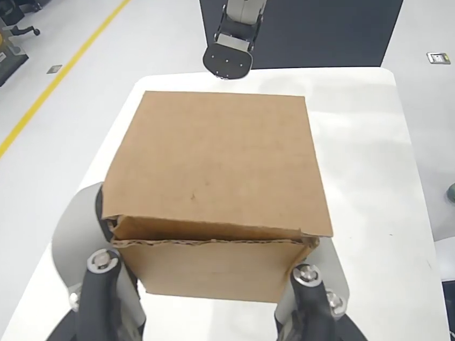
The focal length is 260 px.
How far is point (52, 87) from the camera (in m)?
2.076
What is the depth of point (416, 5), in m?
1.905
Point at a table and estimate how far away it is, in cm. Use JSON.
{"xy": [370, 188], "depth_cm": 39.1}
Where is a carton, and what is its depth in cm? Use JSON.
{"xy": [217, 163], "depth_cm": 9.8}
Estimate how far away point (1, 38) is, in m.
2.277
